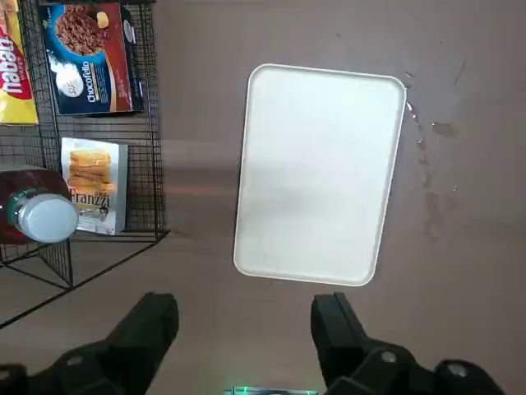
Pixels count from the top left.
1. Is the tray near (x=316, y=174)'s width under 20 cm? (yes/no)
No
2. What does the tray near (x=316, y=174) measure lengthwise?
38.2 cm
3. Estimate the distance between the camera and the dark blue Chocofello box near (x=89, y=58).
47.7 cm
